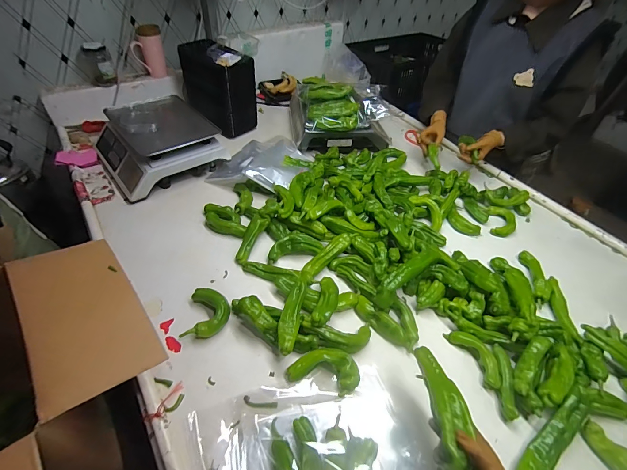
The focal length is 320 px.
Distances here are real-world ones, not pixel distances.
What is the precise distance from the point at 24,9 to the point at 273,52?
779 millimetres

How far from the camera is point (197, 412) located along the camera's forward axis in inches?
20.99

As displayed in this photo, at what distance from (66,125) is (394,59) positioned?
1.461 meters

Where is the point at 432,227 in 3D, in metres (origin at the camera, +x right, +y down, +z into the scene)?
(0.324, -0.020, 0.877)

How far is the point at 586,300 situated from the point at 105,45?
155.9cm

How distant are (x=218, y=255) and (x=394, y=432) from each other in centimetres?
52.3

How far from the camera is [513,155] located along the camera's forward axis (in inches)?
39.18

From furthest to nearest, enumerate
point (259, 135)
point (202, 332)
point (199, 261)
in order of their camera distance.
point (259, 135) > point (199, 261) > point (202, 332)

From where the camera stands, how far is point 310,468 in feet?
1.593

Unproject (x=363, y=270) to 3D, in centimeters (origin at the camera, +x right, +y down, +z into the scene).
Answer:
(11.8, 8.4, 76.4)

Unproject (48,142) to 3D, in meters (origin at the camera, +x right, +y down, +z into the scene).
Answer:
(-0.940, -0.331, 1.141)

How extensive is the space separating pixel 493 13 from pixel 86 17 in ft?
4.019

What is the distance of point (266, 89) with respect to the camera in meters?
1.335

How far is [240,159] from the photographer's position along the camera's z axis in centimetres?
105.7

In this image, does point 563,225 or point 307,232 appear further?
point 563,225

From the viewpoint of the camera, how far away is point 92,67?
3.424 ft

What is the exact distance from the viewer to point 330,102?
1.039 m

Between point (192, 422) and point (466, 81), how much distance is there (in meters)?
1.176

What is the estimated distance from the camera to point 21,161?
3.487ft

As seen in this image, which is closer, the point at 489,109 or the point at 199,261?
the point at 199,261

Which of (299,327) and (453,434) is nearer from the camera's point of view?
(453,434)

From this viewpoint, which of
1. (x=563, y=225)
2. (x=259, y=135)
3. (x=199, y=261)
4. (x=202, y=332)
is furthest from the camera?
(x=259, y=135)

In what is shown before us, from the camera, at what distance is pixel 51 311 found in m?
0.469
